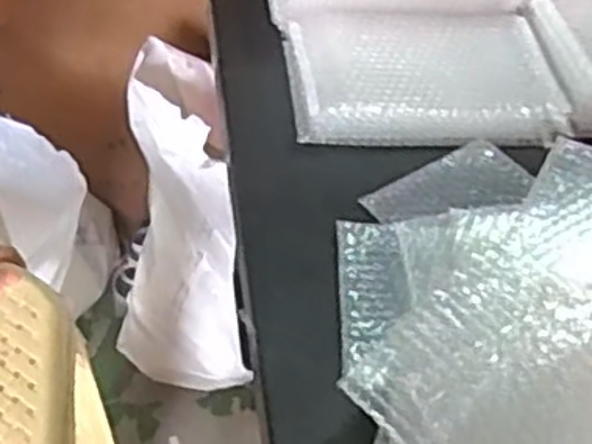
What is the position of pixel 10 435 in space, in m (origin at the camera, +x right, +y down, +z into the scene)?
(-0.276, 0.206, 0.878)

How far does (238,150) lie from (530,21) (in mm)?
406

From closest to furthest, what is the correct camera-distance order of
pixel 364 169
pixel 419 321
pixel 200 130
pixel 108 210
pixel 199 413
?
1. pixel 419 321
2. pixel 364 169
3. pixel 200 130
4. pixel 199 413
5. pixel 108 210

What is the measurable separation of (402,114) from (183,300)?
64.4 cm

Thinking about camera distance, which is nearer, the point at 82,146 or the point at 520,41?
the point at 520,41

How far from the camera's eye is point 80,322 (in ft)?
5.552

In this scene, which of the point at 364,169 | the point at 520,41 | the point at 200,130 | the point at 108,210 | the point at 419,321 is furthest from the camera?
the point at 108,210

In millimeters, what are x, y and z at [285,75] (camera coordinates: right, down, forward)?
(-13, -175, 1093)

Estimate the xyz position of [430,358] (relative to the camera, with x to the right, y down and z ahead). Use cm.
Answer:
(10.4, 10.6, 70.7)

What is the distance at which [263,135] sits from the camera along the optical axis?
1.020 meters

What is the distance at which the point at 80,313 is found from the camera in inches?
66.54

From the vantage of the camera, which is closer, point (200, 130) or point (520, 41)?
point (520, 41)

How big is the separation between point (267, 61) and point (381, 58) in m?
0.146

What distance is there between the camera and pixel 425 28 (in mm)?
1109

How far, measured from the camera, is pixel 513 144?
103.7 centimetres

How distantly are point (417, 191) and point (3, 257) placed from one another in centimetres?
46.1

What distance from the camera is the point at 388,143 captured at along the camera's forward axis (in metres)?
1.014

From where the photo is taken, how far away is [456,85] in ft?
3.412

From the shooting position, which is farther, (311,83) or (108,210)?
(108,210)

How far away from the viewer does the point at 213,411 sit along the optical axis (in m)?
1.594

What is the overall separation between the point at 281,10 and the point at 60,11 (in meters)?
0.501

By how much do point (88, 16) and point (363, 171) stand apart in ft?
2.117

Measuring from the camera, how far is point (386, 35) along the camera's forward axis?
1082mm
